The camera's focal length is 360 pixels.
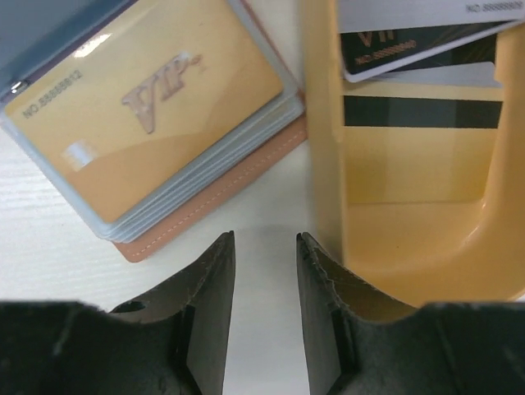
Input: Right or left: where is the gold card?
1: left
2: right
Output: 1: left
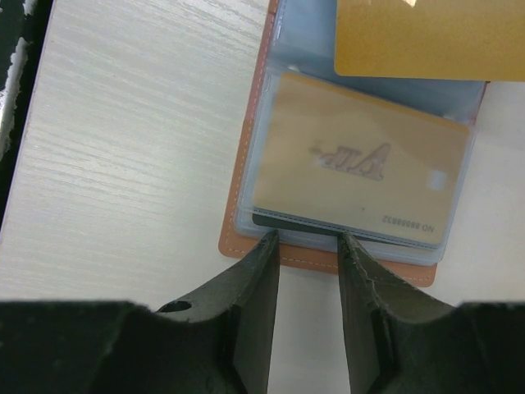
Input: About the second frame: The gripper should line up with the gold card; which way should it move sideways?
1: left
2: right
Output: 2: right
